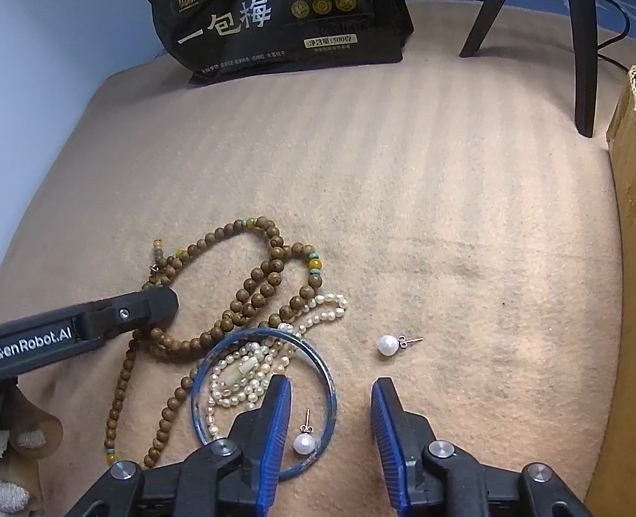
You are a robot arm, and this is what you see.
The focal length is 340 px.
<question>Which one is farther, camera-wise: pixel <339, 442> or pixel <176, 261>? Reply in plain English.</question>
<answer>Seen from the camera, of pixel <339, 442> and pixel <176, 261> the further one is pixel <176, 261>.</answer>
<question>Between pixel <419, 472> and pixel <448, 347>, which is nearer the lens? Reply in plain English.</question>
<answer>Between pixel <448, 347> and pixel <419, 472>, the one more in the foreground is pixel <419, 472>.</answer>
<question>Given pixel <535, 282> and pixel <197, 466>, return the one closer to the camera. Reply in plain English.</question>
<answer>Between pixel <535, 282> and pixel <197, 466>, the one more in the foreground is pixel <197, 466>.</answer>
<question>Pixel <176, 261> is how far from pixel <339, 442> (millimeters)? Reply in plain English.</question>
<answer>Pixel <339, 442> and pixel <176, 261> are 141 mm apart.</answer>
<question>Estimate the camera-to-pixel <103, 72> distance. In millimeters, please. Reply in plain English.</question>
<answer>In camera coordinates, pixel <103, 72> has a depth of 458 mm.</answer>
